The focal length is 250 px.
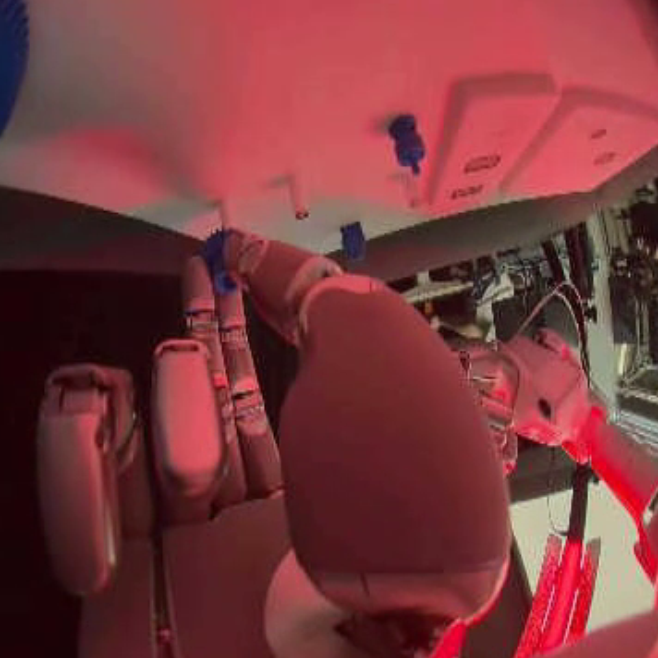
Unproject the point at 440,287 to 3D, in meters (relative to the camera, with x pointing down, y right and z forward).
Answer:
(-0.214, 0.710, 1.515)

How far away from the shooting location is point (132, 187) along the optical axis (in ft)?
0.269

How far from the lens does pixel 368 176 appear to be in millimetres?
144

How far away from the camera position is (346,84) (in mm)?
76

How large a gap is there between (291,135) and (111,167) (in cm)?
7.5

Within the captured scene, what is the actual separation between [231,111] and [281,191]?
62mm

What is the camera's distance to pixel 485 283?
129.7 centimetres

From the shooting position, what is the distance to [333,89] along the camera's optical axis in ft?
0.254

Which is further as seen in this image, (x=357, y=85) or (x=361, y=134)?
(x=361, y=134)

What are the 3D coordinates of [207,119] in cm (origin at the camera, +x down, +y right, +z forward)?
(-6.1, -4.0, 7.1)

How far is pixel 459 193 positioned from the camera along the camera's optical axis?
170 mm

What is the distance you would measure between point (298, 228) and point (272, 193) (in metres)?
0.059

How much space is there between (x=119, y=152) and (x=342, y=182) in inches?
4.63

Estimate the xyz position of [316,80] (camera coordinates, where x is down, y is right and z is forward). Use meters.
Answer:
(-0.069, -0.001, 0.072)

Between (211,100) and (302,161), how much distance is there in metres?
0.056

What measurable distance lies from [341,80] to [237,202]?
8.1 centimetres

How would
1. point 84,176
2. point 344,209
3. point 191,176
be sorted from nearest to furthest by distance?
point 84,176, point 191,176, point 344,209

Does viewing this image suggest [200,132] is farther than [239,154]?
No

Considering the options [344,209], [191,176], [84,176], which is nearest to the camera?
[84,176]

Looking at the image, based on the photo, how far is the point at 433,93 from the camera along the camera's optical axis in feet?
0.281

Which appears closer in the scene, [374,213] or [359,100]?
[359,100]

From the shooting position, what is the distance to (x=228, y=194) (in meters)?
0.121

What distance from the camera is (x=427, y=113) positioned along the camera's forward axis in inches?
3.84
